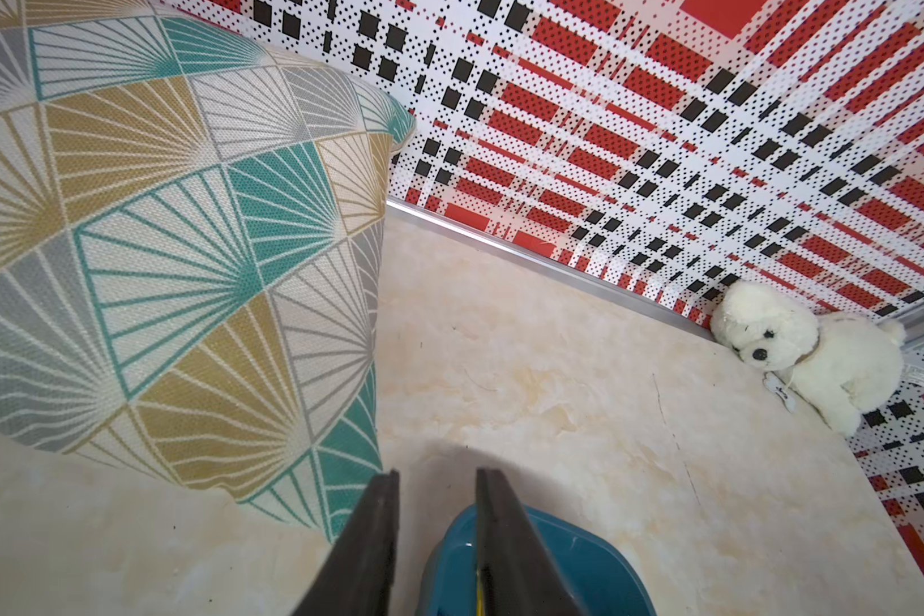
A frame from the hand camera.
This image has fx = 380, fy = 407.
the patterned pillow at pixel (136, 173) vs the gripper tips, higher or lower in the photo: higher
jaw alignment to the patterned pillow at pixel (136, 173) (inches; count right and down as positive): (-5.7, -1.8)
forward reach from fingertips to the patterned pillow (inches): 5.0
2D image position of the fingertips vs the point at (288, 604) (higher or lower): higher
